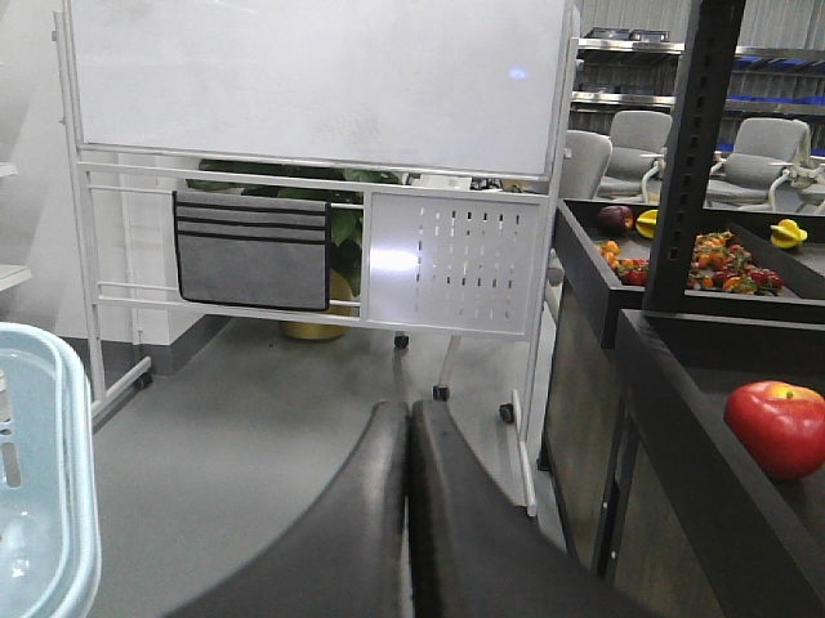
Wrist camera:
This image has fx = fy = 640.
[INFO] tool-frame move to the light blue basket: 0.190 metres left, then 0.179 metres down, then 0.173 metres forward
